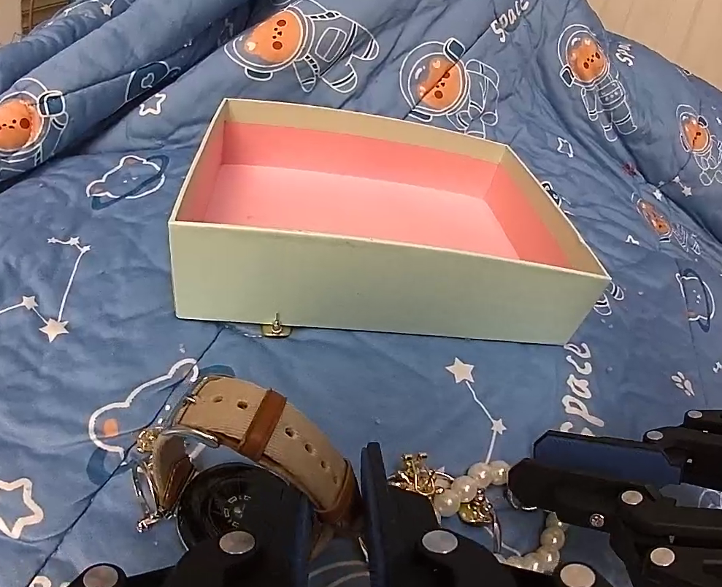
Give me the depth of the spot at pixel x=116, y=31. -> The spot at pixel x=116, y=31 sits about 0.235 m away.
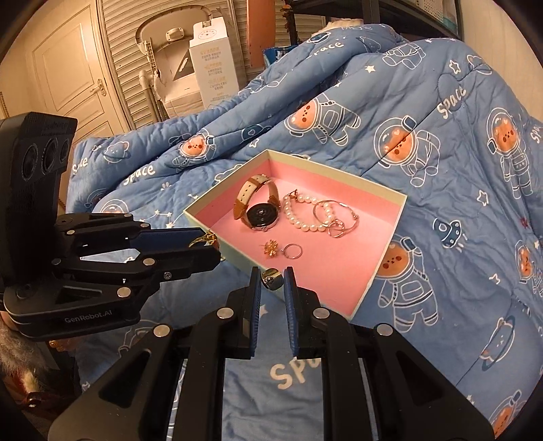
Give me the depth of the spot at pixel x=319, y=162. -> The spot at pixel x=319, y=162 sits about 0.309 m away.
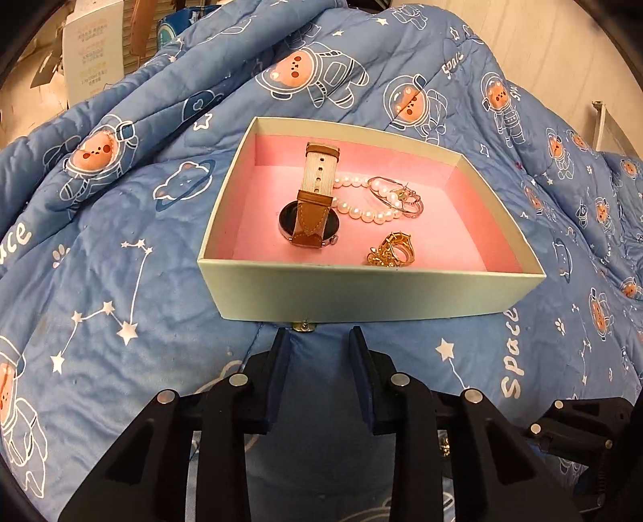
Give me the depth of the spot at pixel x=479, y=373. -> The spot at pixel x=479, y=373 sits about 0.120 m away.
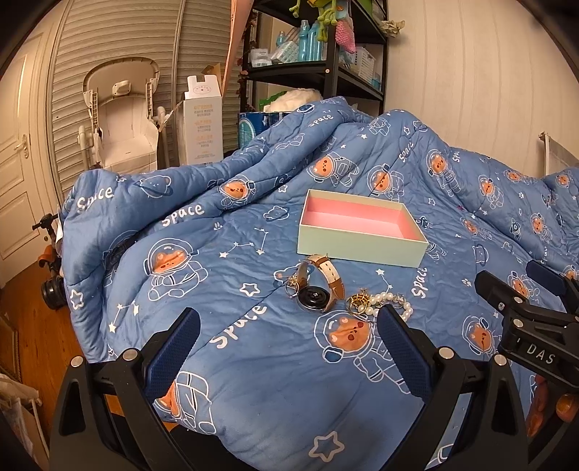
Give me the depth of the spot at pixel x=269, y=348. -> The spot at pixel x=269, y=348 sits about 0.189 m away.
